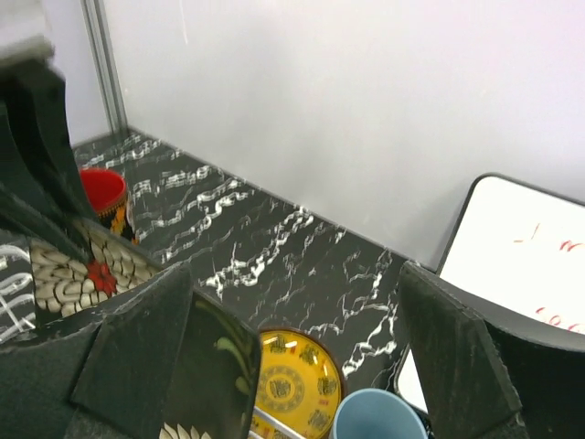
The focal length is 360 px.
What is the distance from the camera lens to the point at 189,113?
0.725 m

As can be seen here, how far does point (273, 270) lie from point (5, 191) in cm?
40.0

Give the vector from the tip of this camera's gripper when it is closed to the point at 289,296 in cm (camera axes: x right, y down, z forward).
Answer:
(-0.8, 8.7, 36.9)

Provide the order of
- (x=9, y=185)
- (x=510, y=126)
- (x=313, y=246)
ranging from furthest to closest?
1. (x=313, y=246)
2. (x=510, y=126)
3. (x=9, y=185)

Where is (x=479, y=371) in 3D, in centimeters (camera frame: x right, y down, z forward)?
(4.2, 3.4, 8.2)

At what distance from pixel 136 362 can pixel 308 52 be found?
51.7cm

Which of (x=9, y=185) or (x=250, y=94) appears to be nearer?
(x=9, y=185)

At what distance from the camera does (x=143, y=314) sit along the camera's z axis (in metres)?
0.102

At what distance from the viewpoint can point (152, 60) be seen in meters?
0.703

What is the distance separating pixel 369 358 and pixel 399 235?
22.6 cm

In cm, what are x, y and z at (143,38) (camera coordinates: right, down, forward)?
(-29.3, -35.6, 68.4)

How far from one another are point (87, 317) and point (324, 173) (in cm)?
55.5

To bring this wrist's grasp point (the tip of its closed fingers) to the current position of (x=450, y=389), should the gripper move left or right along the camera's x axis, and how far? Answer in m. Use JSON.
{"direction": "right", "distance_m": 0.044}

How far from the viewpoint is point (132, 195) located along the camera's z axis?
2.151 feet

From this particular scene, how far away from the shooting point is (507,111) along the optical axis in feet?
1.397

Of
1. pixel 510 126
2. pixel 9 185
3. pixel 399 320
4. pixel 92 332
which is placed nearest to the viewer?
pixel 92 332

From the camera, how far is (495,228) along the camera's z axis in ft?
1.397

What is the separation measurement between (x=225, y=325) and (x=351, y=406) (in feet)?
0.585

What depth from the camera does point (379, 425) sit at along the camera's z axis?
1.078ft

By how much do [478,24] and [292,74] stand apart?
0.860ft

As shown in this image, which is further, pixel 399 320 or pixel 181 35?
pixel 181 35

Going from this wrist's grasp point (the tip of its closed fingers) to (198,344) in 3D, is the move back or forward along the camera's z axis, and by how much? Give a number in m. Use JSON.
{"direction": "forward", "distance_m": 0.059}

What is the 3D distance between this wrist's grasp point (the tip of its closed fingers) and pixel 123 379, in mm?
75

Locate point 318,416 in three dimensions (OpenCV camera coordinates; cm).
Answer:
(2.5, 21.1, 38.9)

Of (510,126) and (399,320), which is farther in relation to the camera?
(399,320)

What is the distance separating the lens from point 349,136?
0.559m

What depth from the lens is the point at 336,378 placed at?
16.43 inches
